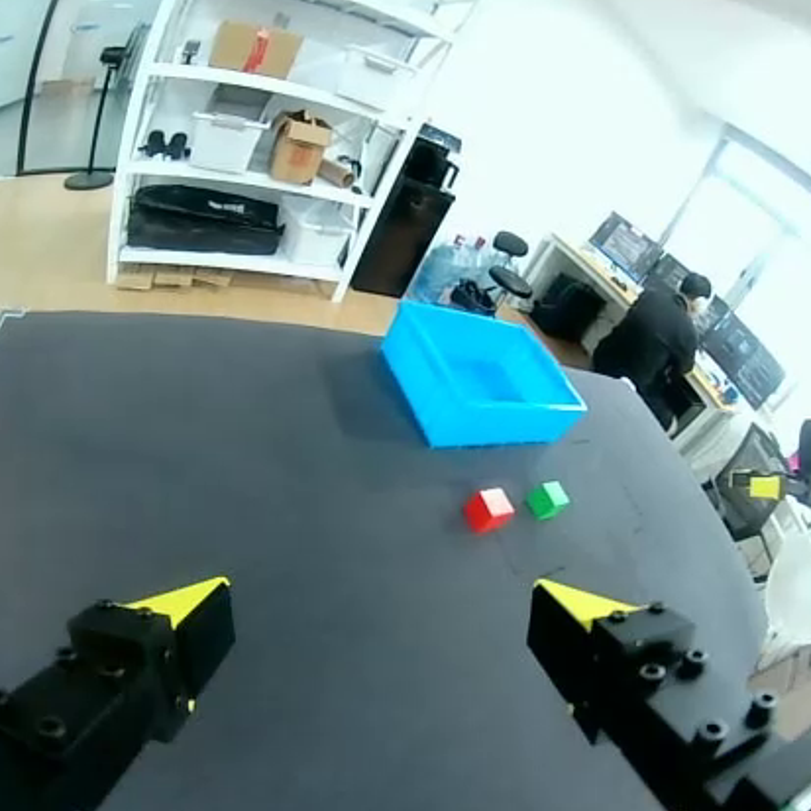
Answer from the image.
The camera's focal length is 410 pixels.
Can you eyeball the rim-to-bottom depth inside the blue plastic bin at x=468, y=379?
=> 6.6 cm
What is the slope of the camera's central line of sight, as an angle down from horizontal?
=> 36 deg
